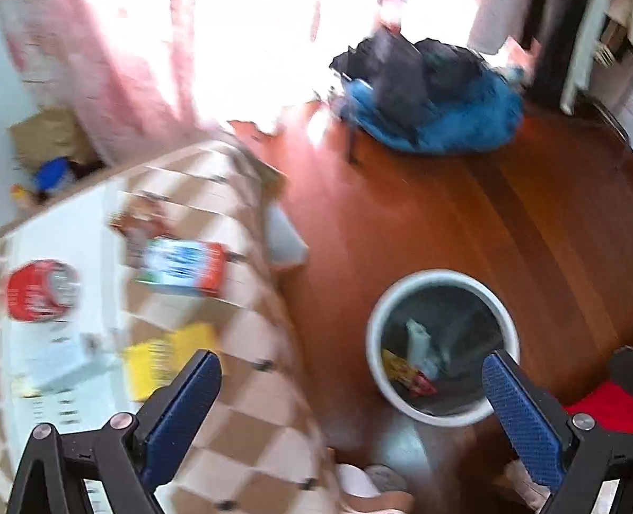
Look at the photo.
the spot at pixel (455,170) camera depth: 0.970 metres.
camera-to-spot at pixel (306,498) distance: 0.234 metres.
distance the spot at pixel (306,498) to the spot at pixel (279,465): 0.041 metres.
